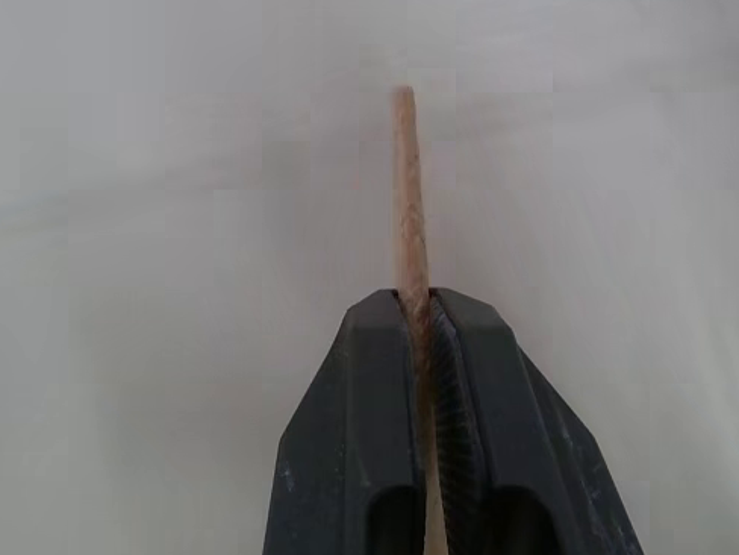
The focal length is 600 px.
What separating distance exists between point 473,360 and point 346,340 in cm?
1.6

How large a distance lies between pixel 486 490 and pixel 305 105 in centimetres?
9.3

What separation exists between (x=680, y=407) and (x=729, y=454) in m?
0.011

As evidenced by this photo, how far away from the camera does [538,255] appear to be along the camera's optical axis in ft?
0.379

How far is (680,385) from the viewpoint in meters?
0.112

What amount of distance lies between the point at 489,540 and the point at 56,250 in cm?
10.1

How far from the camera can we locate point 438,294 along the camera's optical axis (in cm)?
9.2

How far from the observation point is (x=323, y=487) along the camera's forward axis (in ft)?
0.201

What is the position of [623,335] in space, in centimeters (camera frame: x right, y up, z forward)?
(4.8, -1.1, 11.4)

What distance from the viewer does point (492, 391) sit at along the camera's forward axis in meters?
0.068

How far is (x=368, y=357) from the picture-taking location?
72 millimetres

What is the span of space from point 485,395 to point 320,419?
0.061 ft

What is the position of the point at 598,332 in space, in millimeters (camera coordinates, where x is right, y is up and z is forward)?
(43, -10, 114)

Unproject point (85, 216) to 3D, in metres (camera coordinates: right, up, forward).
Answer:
(-0.059, 0.013, 0.123)

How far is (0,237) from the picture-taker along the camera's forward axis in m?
0.121

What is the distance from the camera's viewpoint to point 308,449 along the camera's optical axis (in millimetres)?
65

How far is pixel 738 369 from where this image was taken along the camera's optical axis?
114 mm
